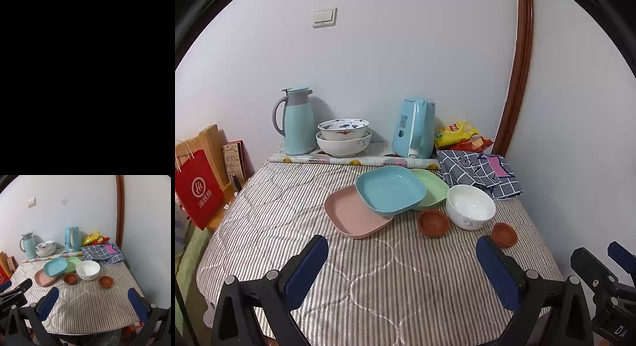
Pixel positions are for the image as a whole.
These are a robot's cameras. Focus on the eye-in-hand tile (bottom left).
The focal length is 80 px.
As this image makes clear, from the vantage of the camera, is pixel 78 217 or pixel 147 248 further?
pixel 78 217

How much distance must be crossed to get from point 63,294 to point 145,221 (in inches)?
23.89

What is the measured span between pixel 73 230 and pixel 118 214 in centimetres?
43.4

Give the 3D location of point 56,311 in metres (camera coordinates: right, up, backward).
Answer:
(-0.128, -0.208, -0.276)

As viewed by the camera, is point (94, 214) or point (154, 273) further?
point (94, 214)

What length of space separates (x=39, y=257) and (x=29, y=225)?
372 mm

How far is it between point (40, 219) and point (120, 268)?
793 mm

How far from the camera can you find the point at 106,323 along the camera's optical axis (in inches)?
8.75

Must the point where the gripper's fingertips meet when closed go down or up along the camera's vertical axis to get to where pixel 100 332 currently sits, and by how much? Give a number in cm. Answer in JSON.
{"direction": "down", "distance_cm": 21.3}

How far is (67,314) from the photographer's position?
0.874 feet

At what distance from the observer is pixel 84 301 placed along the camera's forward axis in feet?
1.029

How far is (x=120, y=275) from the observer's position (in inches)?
16.46

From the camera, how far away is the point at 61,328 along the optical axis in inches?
8.35

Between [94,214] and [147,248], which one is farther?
[94,214]

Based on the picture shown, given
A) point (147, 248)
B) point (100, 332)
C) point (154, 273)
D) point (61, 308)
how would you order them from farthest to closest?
point (147, 248)
point (154, 273)
point (61, 308)
point (100, 332)

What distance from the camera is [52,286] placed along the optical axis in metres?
0.393

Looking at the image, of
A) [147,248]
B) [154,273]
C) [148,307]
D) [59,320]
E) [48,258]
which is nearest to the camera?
[148,307]

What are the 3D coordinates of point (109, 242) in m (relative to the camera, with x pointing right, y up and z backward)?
(0.243, 0.192, -0.791)

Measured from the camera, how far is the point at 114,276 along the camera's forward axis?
16.31 inches

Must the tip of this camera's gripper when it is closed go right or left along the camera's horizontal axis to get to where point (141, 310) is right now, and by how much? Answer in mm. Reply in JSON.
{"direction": "right", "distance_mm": 46}

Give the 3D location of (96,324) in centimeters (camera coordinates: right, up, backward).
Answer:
(3.4, -23.2, -22.5)

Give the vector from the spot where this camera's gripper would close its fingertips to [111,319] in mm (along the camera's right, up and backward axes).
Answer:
(77, -178, -107)

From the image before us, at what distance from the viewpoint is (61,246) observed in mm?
773

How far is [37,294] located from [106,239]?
1.960ft

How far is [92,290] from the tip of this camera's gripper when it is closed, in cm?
25.0

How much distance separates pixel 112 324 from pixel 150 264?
1.273 ft

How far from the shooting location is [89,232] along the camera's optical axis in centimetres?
72.5
